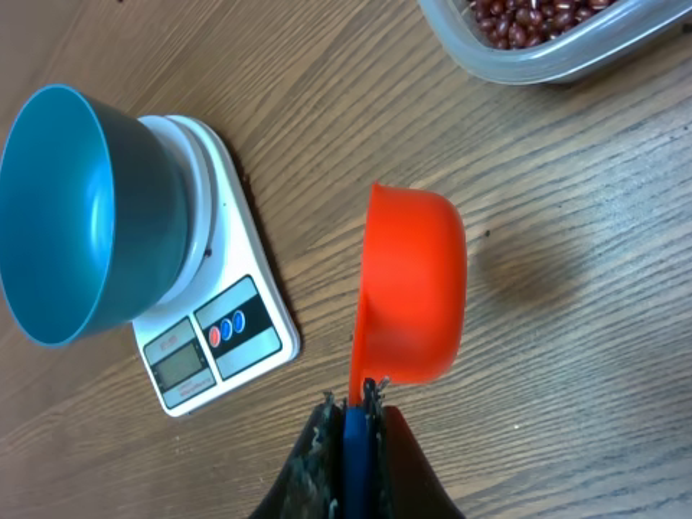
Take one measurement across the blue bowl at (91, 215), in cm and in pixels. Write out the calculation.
Physical size ≈ 13.4 cm
Edges: (91, 100), (91, 332)
Apparent size = 332 - 100 = 232 px
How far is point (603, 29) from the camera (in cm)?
15.2
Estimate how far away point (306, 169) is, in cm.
31.4
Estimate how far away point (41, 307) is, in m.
0.332
